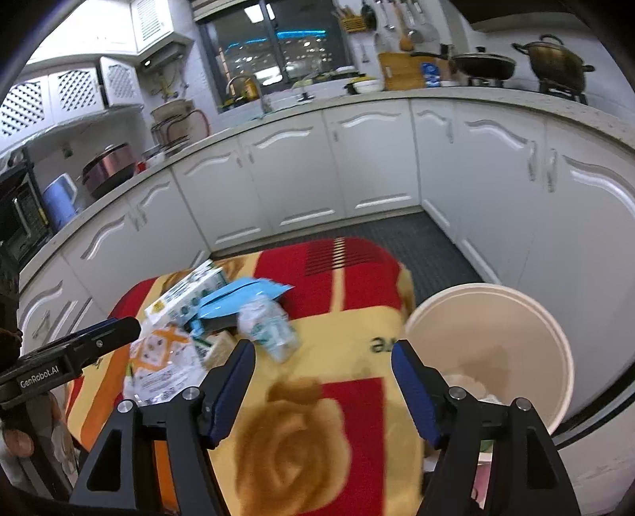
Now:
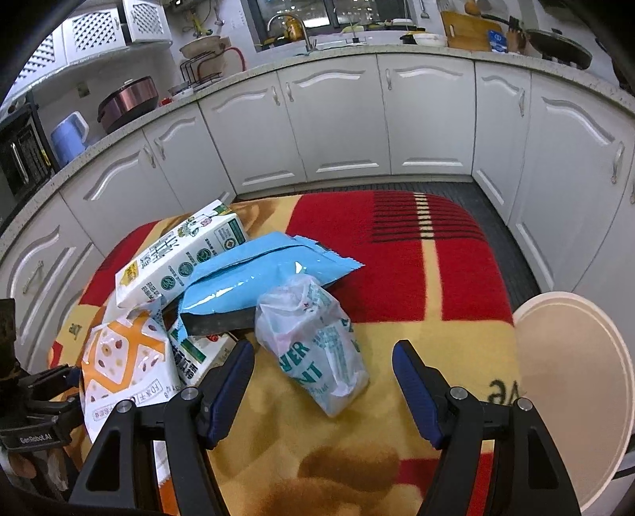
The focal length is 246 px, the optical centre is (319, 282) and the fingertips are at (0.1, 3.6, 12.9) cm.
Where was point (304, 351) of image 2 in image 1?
[261, 327]
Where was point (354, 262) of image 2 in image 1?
[289, 287]
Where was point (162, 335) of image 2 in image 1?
[187, 335]
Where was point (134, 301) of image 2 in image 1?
[166, 320]
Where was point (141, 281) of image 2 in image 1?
[167, 310]
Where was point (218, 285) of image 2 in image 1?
[216, 304]
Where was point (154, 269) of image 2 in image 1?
[175, 302]
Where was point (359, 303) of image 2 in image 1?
[295, 309]
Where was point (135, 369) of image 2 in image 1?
[170, 356]
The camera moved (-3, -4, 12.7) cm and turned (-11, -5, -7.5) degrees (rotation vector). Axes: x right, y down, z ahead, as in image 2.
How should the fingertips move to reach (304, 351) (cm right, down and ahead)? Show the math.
Match in image 1: (261, 327)
Lens distortion: small
With the camera's turn undone = (261, 327) rotated by (11, 5, 7.5) degrees = (282, 273)
Shift in y = 273 − 351 = -78 px
Pixels from centre = 273 − 282 = -9 px
Depth = (focal length × move down − pixels from centre × move ahead) / shift = (246 × (-4) − (-9) × 12.7) / (-78) = (-984 − (-114.3)) / (-78) = -869.7 / (-78) = 11.2 cm
Right of the camera ≈ -0.7 cm
Down from the camera ≈ 3.3 cm
Offset = (right, down, depth) − fingertips = (-0.7, 3.3, 11.2) − (0.1, 3.6, 12.9) = (-0.8, -0.3, -1.7) cm
Would closing now pinch that exact spot? yes
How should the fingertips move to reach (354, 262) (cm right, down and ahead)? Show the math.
Match in image 1: (289, 287)
Lens distortion: small
With the camera's turn undone = (289, 287) rotated by (11, 5, 7.5) degrees = (313, 237)
Shift in x = 313 − 354 = -41 px
Pixels from centre = 313 − 319 = -6 px
Depth = (focal length × move right − pixels from centre × move ahead) / shift = (246 × (-3) − (-6) × 12.7) / (-41) = (-738 − (-76.2)) / (-41) = -661.8 / (-41) = 16.1 cm
Right of the camera = (x − centre x) × depth / focal length = (354 − 319) × 16.1 / 246 = 2.3 cm
Down from the camera = (y − centre y) × depth / focal length = (262 − 282) × 16.1 / 246 = -1.3 cm
Offset = (right, down, depth) − fingertips = (2.3, -1.3, 16.1) − (0.1, 3.6, 12.9) = (2.2, -4.9, 3.2) cm
Would closing now pinch that exact spot? no
